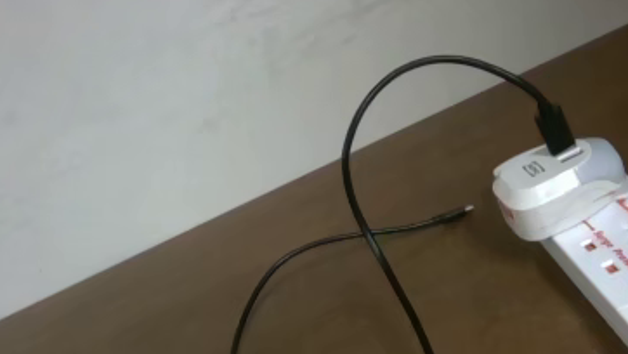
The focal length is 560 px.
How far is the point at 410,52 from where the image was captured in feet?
1.936

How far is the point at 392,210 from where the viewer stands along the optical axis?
0.482 metres

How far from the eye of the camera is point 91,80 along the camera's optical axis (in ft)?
1.880

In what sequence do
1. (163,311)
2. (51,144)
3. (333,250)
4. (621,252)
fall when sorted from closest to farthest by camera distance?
1. (621,252)
2. (333,250)
3. (163,311)
4. (51,144)

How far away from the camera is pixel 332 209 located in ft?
1.749

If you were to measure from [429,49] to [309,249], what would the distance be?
25.0 centimetres

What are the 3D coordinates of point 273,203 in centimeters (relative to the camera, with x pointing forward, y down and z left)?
(60.3, 3.0, 4.4)

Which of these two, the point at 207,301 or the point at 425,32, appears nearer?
the point at 207,301

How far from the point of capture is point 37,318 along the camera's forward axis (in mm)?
624

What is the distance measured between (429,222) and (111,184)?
1.175 feet

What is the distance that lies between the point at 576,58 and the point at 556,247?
327 millimetres

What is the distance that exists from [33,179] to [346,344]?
418mm

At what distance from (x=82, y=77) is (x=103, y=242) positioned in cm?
18.8

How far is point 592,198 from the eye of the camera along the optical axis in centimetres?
32.3

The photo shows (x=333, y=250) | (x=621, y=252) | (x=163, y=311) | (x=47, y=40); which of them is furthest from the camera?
(x=47, y=40)

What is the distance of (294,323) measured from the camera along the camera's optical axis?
407 millimetres

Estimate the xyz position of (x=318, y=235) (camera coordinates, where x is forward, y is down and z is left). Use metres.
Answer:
(0.503, 0.053, -0.004)

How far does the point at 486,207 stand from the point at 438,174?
0.082m

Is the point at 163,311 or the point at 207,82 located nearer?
the point at 163,311

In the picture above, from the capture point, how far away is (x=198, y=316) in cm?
47.4

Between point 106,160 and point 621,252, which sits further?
point 106,160

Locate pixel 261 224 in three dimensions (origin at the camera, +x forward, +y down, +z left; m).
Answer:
(0.570, 0.049, 0.054)

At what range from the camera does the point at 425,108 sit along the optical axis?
2.014 feet
